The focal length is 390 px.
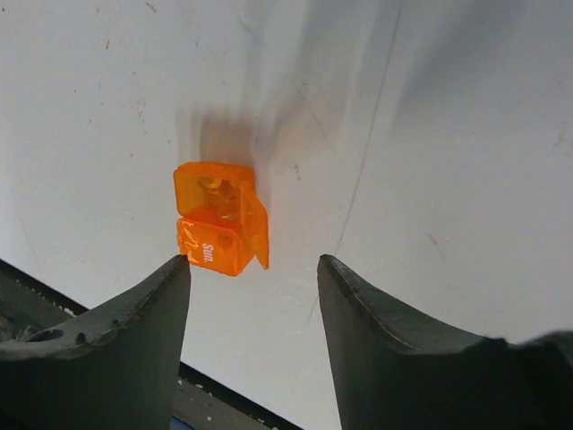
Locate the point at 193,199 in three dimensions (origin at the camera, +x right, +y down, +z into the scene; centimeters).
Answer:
(-4.9, -0.8, 20.1)

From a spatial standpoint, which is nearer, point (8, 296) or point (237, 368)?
point (237, 368)

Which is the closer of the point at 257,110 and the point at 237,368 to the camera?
the point at 257,110

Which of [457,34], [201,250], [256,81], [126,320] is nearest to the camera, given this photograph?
[126,320]

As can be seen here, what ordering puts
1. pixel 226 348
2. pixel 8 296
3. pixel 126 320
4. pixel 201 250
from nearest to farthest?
pixel 126 320 → pixel 201 250 → pixel 226 348 → pixel 8 296

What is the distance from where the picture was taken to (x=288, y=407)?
0.268 metres

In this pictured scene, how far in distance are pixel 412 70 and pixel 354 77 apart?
23 millimetres

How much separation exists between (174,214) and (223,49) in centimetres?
10.4

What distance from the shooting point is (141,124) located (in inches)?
8.60

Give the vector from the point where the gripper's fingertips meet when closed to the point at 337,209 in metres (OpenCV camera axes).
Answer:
(0.037, -0.021, 0.045)

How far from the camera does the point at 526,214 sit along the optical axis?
0.164 metres

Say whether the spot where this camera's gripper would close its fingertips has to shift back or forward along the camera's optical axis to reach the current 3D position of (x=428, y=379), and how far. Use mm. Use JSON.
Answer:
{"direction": "back", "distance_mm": 94}

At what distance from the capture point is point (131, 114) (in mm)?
218

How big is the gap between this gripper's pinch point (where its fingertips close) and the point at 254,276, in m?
0.086

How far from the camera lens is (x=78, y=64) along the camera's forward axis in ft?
0.715

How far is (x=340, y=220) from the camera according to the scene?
19.6 centimetres

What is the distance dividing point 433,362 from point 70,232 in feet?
0.982

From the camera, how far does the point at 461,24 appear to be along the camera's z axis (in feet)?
0.478

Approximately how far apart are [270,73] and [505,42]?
0.093m

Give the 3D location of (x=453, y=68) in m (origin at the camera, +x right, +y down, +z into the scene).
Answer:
(0.064, -0.056, 0.152)

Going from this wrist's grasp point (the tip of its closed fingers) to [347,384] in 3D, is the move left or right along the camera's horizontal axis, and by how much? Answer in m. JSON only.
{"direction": "right", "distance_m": 0.028}

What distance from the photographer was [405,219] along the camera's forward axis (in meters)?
0.184

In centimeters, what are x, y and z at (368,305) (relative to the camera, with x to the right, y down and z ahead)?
(1.9, 2.2, 9.4)

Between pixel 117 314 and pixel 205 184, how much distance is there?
11.9 centimetres

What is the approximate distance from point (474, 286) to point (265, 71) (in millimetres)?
139

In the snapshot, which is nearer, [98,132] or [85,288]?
[98,132]

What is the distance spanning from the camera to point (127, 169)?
237 millimetres
